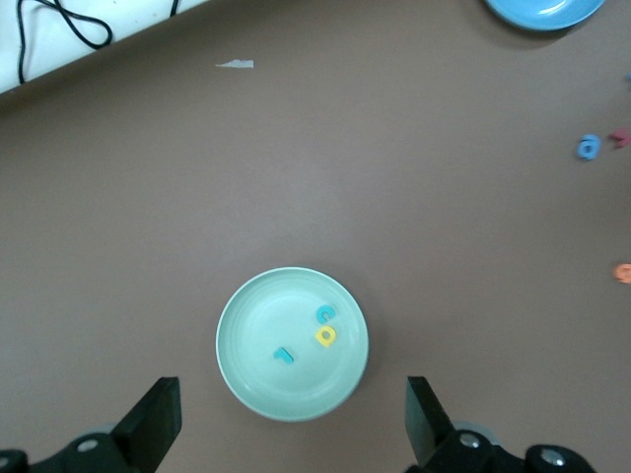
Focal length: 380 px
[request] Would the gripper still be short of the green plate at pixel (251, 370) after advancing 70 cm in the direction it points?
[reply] Nope.
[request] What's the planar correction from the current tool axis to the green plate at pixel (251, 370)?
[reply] Left: 7.9 cm and down: 14.0 cm.
